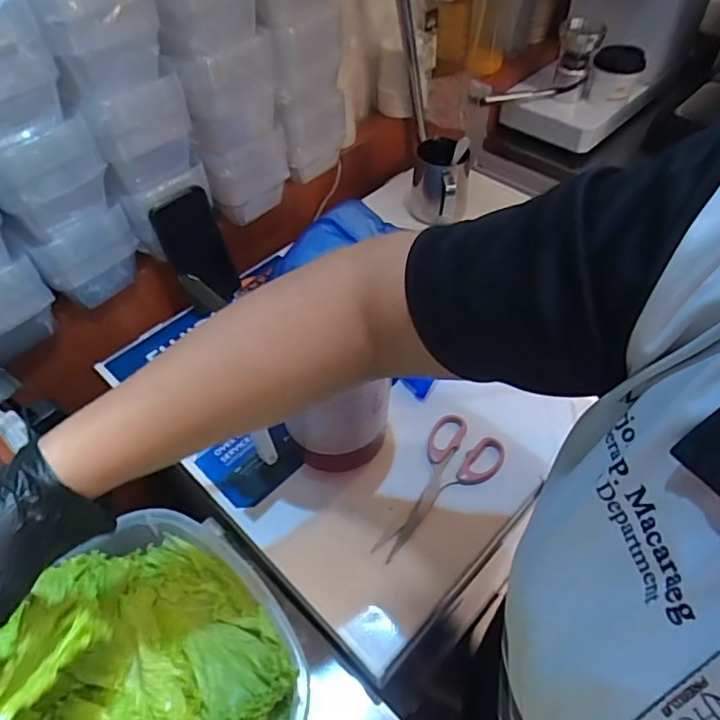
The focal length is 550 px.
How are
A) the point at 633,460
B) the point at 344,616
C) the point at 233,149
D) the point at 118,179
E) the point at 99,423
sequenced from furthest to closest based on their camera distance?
the point at 233,149
the point at 118,179
the point at 344,616
the point at 99,423
the point at 633,460

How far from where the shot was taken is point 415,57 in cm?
99.5

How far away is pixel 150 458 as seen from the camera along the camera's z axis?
30.5 centimetres

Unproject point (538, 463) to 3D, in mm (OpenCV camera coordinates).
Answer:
(202, 117, 625)

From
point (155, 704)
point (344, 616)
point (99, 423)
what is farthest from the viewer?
point (344, 616)

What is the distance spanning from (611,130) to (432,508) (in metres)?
0.906

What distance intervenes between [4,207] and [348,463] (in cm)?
45.5

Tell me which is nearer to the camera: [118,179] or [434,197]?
[118,179]

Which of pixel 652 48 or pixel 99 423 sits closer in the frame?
pixel 99 423

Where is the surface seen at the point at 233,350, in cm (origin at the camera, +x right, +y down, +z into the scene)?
(-7.1, -0.5, 31.1)

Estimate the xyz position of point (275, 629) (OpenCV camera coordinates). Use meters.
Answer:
(-0.066, 0.213, 0.436)

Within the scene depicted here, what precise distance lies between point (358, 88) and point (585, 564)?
93.3 cm

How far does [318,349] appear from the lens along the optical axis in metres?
0.324

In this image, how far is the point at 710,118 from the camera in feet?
3.491

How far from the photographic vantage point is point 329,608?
53.8 centimetres

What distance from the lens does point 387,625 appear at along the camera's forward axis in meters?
0.518

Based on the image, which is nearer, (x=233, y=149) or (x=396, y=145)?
(x=233, y=149)

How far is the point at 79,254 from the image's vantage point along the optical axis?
0.655 m

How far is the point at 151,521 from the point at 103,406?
0.246 m

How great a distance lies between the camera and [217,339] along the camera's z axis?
31.2 cm

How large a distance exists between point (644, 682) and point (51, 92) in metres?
0.664

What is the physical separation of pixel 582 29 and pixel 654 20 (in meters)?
0.132

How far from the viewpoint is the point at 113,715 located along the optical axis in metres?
0.358
